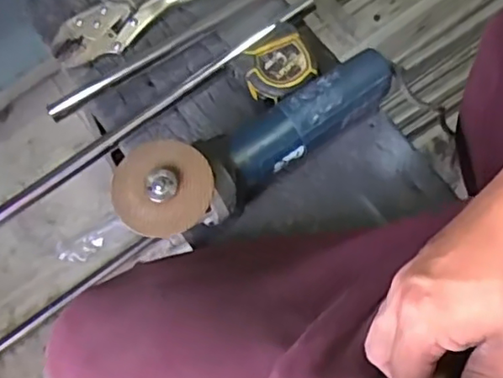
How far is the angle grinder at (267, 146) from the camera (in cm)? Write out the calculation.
Edge pixels: (112, 202), (391, 85)
Real size ≈ 30.0 cm
Apparent size = √((391 − 112)² + (202 − 85)²) = 303 px
Focal length ≈ 630 px
Depth = focal length × real size ÷ apparent size = 630 × 30.0 ÷ 303 = 62.4 cm
